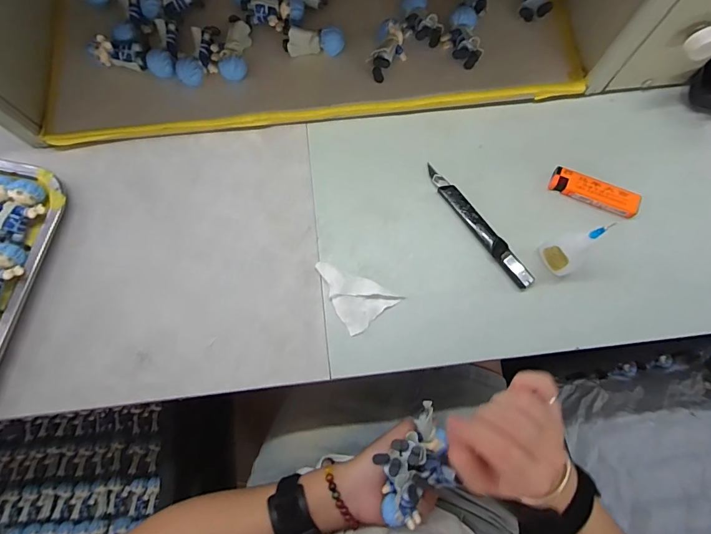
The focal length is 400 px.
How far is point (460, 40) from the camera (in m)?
0.40
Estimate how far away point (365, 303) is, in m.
0.36
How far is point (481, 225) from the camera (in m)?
0.37
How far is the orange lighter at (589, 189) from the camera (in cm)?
38.4
